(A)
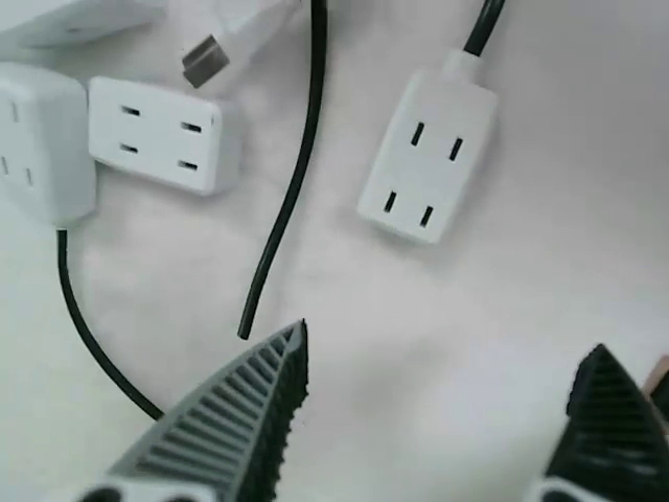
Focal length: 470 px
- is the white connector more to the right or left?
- left
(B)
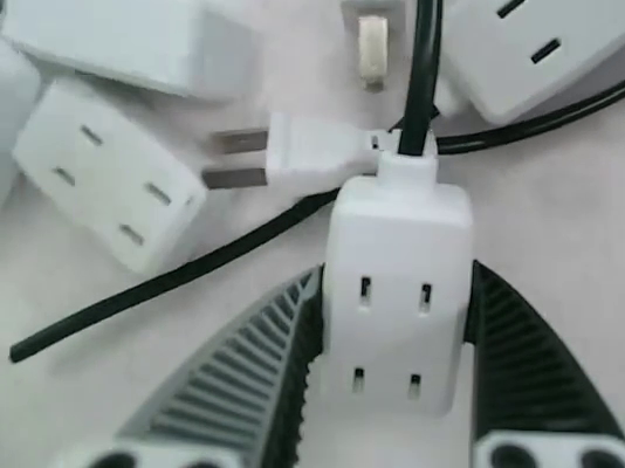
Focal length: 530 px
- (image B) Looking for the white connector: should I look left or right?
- left
